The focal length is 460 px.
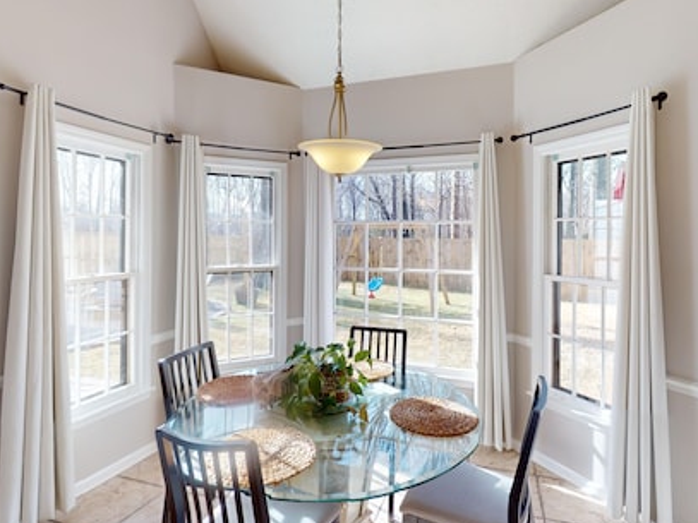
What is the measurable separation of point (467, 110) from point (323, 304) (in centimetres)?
193

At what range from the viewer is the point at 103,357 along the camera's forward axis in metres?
3.16

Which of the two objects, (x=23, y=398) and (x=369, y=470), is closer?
(x=369, y=470)

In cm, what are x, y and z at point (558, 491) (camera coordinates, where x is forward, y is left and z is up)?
(280, -132, -145)

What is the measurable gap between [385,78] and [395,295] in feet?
5.73

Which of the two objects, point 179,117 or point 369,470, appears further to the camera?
point 179,117

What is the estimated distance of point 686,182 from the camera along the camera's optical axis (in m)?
2.29

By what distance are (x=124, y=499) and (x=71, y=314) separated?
1.18m

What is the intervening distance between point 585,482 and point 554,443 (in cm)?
31

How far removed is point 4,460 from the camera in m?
2.38

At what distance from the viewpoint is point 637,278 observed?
2.35 m

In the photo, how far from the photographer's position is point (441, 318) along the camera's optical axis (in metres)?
3.67

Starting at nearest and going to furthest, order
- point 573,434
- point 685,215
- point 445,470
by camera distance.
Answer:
1. point 445,470
2. point 685,215
3. point 573,434

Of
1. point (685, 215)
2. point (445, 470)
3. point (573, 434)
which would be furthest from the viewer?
point (573, 434)

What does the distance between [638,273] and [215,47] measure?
3.67 metres

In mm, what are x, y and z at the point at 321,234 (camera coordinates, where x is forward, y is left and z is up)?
(3958, 225, 226)

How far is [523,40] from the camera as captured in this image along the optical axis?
3254 millimetres

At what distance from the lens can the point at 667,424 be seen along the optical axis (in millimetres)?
2282

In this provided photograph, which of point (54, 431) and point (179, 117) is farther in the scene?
point (179, 117)

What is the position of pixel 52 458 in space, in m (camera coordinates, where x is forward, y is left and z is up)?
(2.52, 1.59, -1.06)

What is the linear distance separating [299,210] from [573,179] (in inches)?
84.1

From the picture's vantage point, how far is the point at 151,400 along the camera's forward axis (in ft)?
11.2

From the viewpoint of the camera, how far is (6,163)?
251 centimetres
